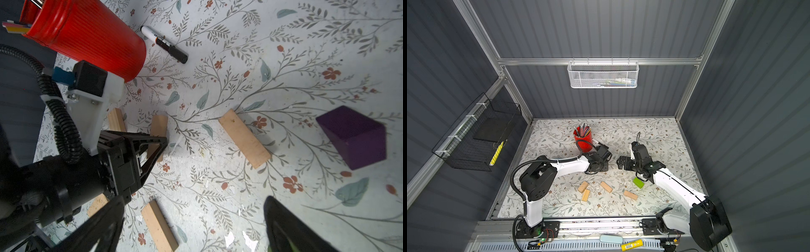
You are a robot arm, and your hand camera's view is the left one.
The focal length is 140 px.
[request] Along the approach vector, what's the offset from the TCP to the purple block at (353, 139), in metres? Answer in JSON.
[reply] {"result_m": 0.042}
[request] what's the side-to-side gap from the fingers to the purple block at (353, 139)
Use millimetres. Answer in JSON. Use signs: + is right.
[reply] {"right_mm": 143}
